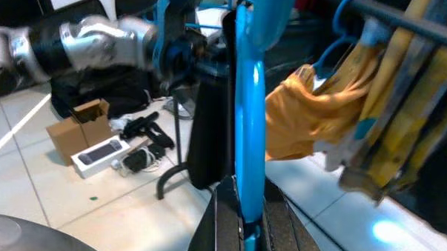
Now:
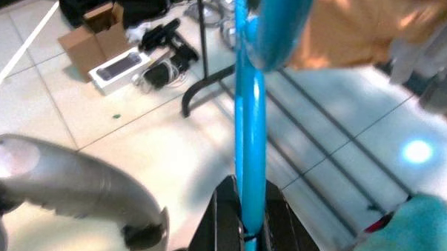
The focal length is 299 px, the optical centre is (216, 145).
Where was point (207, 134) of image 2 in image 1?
[179, 215]
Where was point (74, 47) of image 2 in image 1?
[59, 135]
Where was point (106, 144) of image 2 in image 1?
[80, 224]
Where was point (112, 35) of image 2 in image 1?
[96, 125]
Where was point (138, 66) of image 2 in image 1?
[118, 152]
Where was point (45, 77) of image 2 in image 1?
[28, 160]
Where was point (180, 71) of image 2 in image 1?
[156, 157]
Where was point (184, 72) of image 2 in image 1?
[161, 158]
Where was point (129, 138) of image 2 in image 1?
[104, 220]
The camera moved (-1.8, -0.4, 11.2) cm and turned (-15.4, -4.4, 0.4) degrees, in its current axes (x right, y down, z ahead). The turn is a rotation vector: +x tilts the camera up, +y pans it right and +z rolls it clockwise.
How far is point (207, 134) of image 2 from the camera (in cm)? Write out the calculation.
Match in image 1: (179, 215)
Lens distortion: small
Corrected for the turn = (179, 215) rotated by (15.4, 4.4, -0.4) degrees = (203, 133)
Parallax in x = 203 - 207 = -4 px, too small to triangulate
Estimated depth ≈ 110.7 cm
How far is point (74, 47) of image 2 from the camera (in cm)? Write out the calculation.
Match in image 1: (59, 135)
Lens distortion: small
Corrected for the turn = (59, 135) rotated by (15.4, 4.4, -0.4) degrees = (81, 55)
Parallax in y = 55 - 47 = 8 px, too small to triangulate
Estimated depth ≈ 112.2 cm
